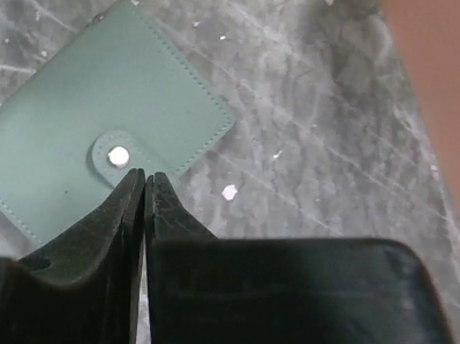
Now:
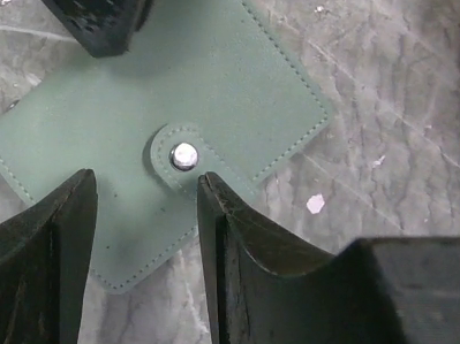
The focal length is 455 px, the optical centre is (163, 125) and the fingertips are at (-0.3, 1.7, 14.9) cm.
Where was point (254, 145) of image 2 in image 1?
[174, 146]
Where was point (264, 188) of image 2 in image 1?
[188, 181]
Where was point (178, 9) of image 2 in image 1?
[109, 43]
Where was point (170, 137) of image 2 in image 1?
[106, 143]
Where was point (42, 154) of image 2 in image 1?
[5, 163]
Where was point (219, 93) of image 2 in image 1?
[144, 107]
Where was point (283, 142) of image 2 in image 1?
[196, 143]
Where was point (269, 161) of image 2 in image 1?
[187, 158]
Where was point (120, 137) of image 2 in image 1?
[67, 145]
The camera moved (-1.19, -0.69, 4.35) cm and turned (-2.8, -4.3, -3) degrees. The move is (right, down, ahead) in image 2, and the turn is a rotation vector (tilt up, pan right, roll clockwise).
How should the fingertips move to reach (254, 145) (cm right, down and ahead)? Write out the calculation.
Same point in image 1: (174, 146)
Lens distortion: small
Without the rotation = (174, 146) rotated by (2.8, 4.3, 3) degrees = (208, 125)
Parallax in x = 208 - 254 = -46 px
Pixels from centre = 208 - 163 = 45 px
Depth = (focal length * move right - pixels from centre * move ahead) / parallax = (455 * (-1.19) - 45 * 4.35) / (-46) = (-541.45 - 195.75) / (-46) = -737.2 / (-46) = 16.0 cm
Right of the camera = (x - centre x) * depth / focal length = (254 - 163) * 16.0 / 455 = 3.2 cm
Down from the camera = (y - centre y) * depth / focal length = (145 - 125) * 16.0 / 455 = 0.7 cm
From the fingertips = (right, down, depth) - fingertips = (3.2, 0.7, 16.0) - (-0.3, 1.7, 14.9) = (3.5, -1.0, 1.1) cm
Would closing now pinch that exact spot? maybe
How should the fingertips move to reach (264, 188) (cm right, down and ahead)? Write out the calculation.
Same point in image 1: (188, 181)
Lens distortion: small
Without the rotation = (188, 181) rotated by (2.8, 4.3, 3) degrees = (220, 161)
Parallax in x = 220 - 264 = -44 px
Pixels from centre = 220 - 163 = 57 px
Depth = (focal length * move right - pixels from centre * move ahead) / parallax = (455 * (-1.19) - 57 * 4.35) / (-44) = (-541.45 - 247.95) / (-44) = -789.4 / (-44) = 17.9 cm
Right of the camera = (x - centre x) * depth / focal length = (264 - 163) * 17.9 / 455 = 4.0 cm
Down from the camera = (y - centre y) * depth / focal length = (188 - 125) * 17.9 / 455 = 2.5 cm
From the fingertips = (right, down, depth) - fingertips = (4.0, 2.5, 17.9) - (-0.3, 1.7, 14.9) = (4.3, 0.8, 3.0) cm
Would closing now pinch that exact spot? no
